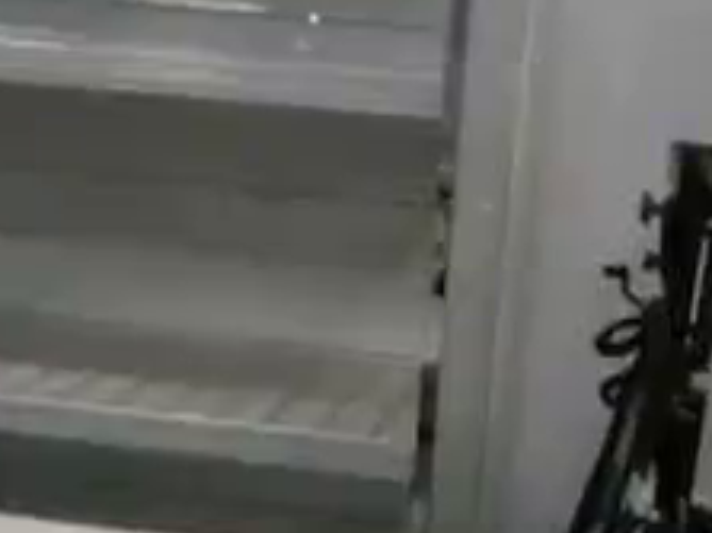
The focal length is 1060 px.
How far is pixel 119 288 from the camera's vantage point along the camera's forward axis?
153.3 centimetres

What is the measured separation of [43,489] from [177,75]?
729 mm

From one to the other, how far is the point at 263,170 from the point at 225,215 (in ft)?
0.266

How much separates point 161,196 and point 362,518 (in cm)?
51.5

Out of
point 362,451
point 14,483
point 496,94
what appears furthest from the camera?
point 14,483

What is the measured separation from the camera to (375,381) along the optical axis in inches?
52.08

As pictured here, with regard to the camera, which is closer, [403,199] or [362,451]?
[362,451]

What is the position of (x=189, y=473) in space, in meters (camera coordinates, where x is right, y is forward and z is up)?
(-0.229, 1.505, -0.293)

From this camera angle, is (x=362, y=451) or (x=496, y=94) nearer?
(x=362, y=451)

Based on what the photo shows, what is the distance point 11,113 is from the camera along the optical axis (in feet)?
5.070

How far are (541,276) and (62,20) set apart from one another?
733 millimetres

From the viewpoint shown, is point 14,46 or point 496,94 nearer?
point 14,46

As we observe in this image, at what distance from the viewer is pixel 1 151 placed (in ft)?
5.095

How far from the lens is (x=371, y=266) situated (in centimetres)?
144.5

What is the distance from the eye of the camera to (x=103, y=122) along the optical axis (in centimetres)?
151.4

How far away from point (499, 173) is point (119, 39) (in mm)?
545

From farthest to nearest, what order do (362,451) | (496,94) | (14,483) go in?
(14,483) → (496,94) → (362,451)

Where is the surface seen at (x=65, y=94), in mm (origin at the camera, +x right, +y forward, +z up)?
(-381, 1526, 223)

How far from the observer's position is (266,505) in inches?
58.19

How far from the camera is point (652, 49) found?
1497mm

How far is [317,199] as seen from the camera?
57.20 inches

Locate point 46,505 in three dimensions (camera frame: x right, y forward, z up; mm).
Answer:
(-437, 1548, -344)

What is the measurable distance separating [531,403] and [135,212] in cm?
61.2
